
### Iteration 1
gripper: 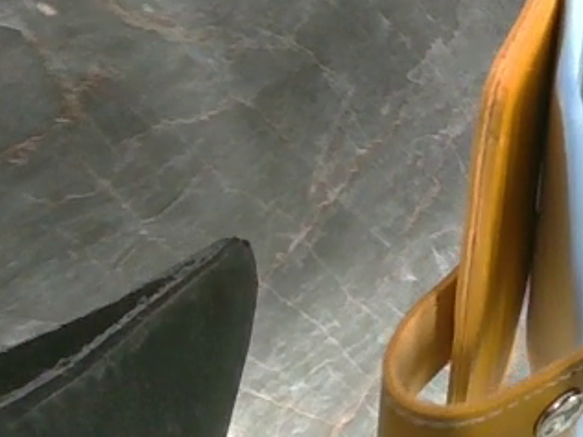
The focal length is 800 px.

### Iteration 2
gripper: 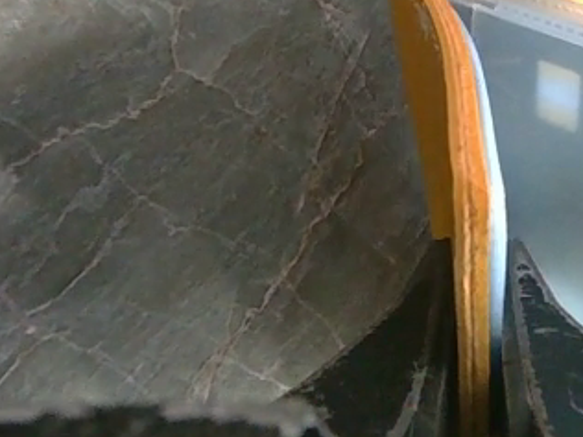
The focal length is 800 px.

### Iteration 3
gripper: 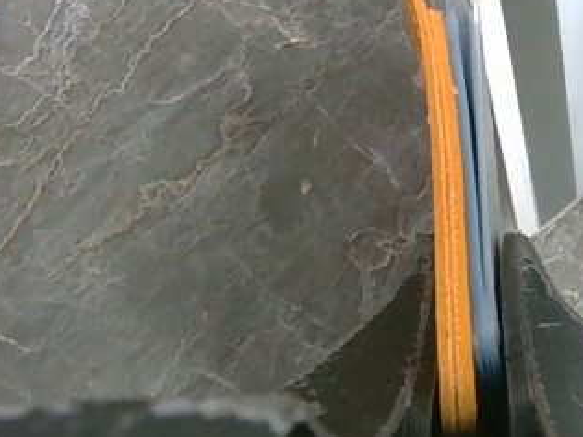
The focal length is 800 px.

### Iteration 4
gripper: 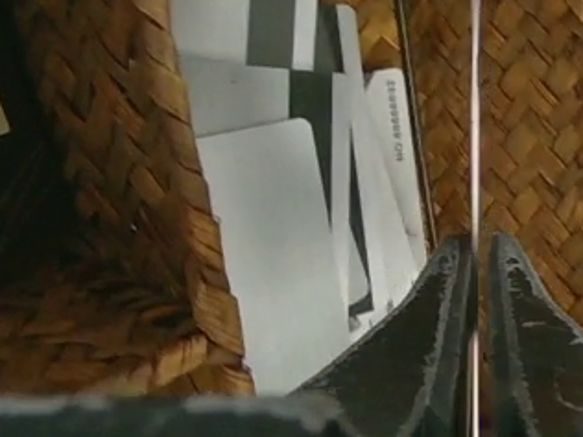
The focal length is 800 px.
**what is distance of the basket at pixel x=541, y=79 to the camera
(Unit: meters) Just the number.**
0.199

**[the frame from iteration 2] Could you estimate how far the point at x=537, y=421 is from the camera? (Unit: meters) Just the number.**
0.067

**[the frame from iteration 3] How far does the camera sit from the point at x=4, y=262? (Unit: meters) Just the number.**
0.191

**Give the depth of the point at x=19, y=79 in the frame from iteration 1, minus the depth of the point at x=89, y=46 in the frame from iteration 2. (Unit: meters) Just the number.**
0.081

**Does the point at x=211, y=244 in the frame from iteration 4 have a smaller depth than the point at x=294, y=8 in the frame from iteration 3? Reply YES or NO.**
YES

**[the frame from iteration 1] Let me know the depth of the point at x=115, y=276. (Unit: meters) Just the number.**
0.209

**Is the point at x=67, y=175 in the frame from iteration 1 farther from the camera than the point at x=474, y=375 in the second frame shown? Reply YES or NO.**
YES

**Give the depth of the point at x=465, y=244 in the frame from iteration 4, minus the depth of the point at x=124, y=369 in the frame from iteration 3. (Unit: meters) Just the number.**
-0.053

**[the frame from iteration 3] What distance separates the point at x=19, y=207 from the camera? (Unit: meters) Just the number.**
0.193

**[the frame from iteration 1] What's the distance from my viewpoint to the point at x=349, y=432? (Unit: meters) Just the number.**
0.238

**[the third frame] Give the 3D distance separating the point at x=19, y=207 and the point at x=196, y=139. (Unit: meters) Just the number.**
0.040

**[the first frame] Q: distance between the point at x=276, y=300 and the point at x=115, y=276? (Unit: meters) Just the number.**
0.043

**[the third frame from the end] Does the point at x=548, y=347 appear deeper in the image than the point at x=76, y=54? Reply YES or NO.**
NO

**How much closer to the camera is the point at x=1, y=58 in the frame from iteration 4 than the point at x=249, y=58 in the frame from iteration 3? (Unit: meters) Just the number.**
0.030

